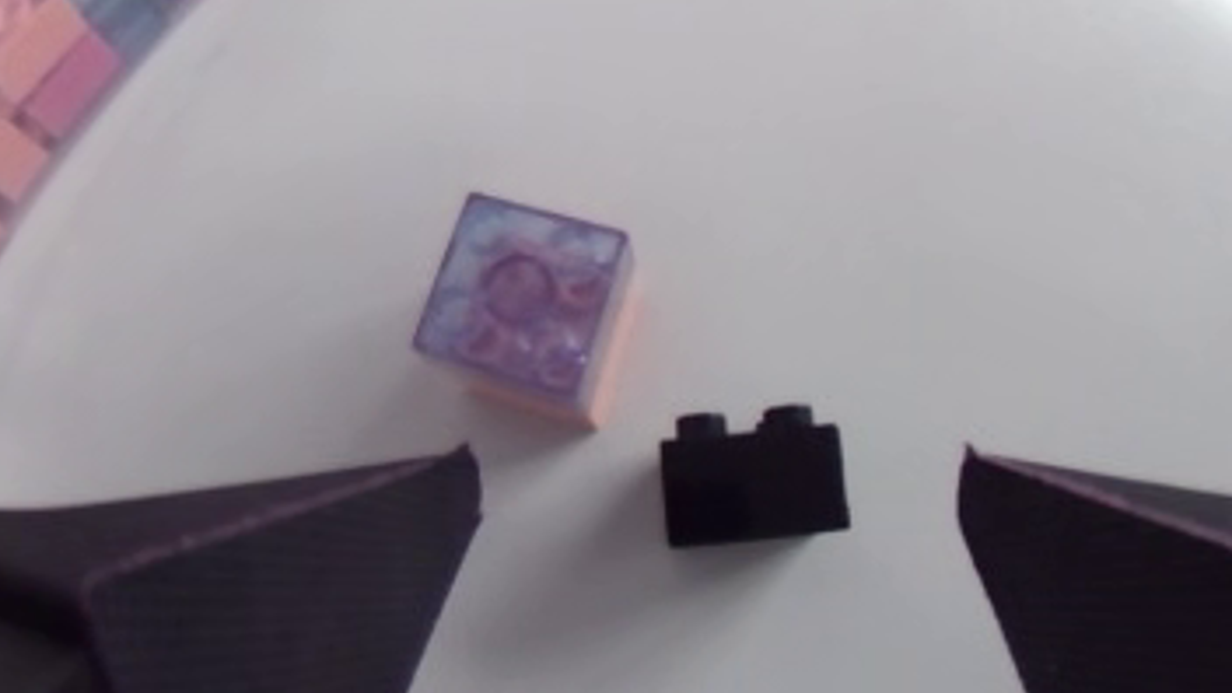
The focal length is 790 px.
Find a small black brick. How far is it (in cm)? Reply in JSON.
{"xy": [757, 481], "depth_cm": 13.3}
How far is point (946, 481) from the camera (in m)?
0.16
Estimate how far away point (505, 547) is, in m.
0.16
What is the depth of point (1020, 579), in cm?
8.4
